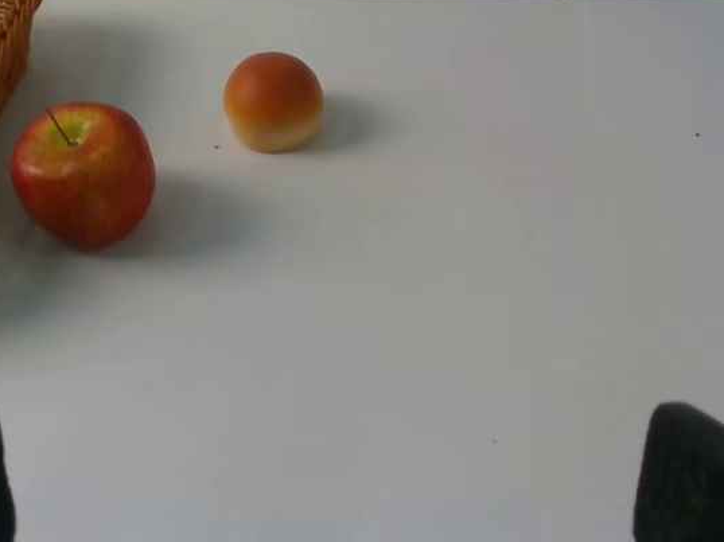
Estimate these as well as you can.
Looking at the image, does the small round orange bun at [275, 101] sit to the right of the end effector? No.
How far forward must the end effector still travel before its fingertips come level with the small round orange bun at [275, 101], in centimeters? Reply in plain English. Moving straight along its axis, the tool tip reaches the level of the small round orange bun at [275, 101] after 40.8 centimeters.
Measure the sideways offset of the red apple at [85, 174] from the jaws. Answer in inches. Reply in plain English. The side-to-side move that centers the gripper on the red apple at [85, 174] is 4.6 inches to the left.
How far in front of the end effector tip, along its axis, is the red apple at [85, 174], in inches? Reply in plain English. The along-axis distance from the fingertips to the red apple at [85, 174] works out to 12.7 inches.
